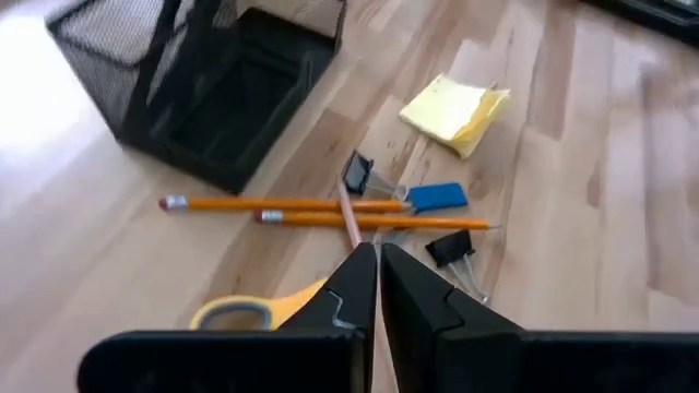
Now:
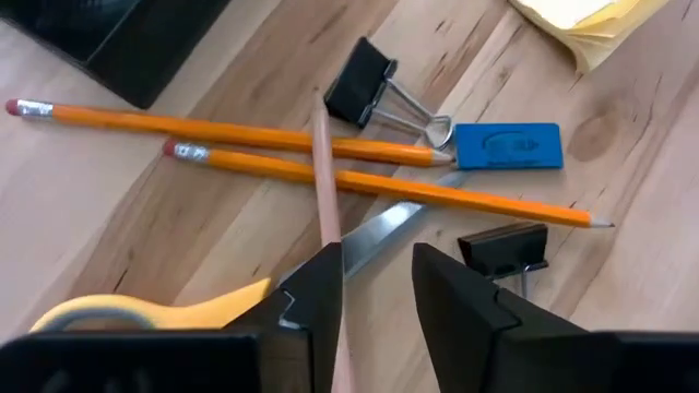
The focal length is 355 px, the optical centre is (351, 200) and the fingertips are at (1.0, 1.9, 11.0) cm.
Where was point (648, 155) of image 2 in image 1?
[508, 193]
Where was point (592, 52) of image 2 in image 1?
[465, 149]
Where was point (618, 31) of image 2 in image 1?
[473, 136]
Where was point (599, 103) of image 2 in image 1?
[476, 173]
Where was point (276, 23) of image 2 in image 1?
[305, 148]
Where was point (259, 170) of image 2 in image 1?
[310, 222]
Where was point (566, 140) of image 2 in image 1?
[465, 190]
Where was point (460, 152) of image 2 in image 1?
[415, 201]
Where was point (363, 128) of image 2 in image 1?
[362, 195]
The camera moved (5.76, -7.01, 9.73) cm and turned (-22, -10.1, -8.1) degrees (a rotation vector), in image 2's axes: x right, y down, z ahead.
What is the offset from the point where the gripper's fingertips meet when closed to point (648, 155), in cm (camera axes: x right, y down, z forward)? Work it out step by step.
In image 1: (508, 193)
Lens distortion: small
Corrected for the turn = (508, 193) rotated by (22, 10.1, 8.1) degrees = (617, 73)
Disparity in y = 73 - 155 = -82 px
Pixels from centre = 73 - 200 = -127 px
Depth = (focal length × move down - pixels from centre × move ahead) / disparity = (355 × (-7.01) - (-127) × 9.73) / (-82) = (-2488.55 - (-1235.71)) / (-82) = -1252.84 / (-82) = 15.3 cm
Right of the camera ≈ 13.0 cm
Down from the camera ≈ -1.9 cm
Offset = (right, down, depth) - fingertips = (13.0, -1.9, 15.3) - (1.0, 1.9, 11.0) = (12.0, -3.8, 4.3) cm
Would closing now pinch that exact spot? no
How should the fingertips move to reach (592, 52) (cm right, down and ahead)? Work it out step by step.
In image 1: (465, 149)
Lens distortion: small
Corrected for the turn = (465, 149) rotated by (22, 10.1, 8.1) degrees = (581, 9)
Disparity in y = 9 - 52 = -43 px
Pixels from centre = 9 - 200 = -191 px
Depth = (focal length × move down - pixels from centre × move ahead) / disparity = (355 × (-7.01) - (-191) × 9.73) / (-43) = (-2488.55 - (-1858.43)) / (-43) = -630.12 / (-43) = 14.7 cm
Right of the camera = (x - centre x) × depth / focal length = (592 - 351) × 14.7 / 355 = 10.0 cm
Down from the camera = (y - centre y) × depth / focal length = (52 - 200) × 14.7 / 355 = -6.1 cm
Offset = (right, down, depth) - fingertips = (10.0, -6.1, 14.7) - (1.0, 1.9, 11.0) = (9.0, -8.0, 3.7) cm
Would closing now pinch that exact spot? no
